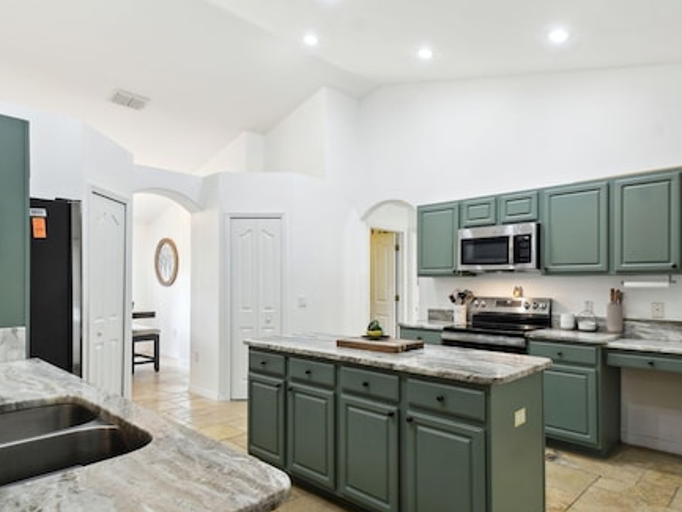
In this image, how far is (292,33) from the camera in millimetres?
4271

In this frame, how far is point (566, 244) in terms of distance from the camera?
3820 mm

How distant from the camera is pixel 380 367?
7.63ft

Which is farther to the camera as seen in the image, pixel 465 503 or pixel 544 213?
pixel 544 213

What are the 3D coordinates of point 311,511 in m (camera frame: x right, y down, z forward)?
(-0.17, 1.48, 2.60)

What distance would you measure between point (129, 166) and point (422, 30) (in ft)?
10.0

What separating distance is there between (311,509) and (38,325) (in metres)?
2.11

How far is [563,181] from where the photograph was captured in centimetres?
411

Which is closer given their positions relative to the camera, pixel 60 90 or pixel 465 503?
pixel 465 503

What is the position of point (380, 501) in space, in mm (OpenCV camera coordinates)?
(207, 1276, 2315)

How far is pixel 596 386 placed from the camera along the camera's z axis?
3280 millimetres

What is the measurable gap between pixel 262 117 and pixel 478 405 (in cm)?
505

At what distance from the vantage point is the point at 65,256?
3194mm

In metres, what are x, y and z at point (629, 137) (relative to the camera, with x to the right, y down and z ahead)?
(2.36, -0.96, 3.76)

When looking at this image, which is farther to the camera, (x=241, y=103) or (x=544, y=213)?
(x=241, y=103)

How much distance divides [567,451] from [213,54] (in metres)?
4.91

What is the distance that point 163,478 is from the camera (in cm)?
95

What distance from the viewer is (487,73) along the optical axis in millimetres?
4524

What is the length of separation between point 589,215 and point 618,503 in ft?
6.98

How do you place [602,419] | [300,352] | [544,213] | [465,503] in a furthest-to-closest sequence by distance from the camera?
1. [544,213]
2. [602,419]
3. [300,352]
4. [465,503]

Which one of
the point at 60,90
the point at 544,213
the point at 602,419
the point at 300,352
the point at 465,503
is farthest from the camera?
the point at 60,90

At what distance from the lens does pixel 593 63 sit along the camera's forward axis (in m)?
3.83

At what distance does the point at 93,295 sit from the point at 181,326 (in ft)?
14.1
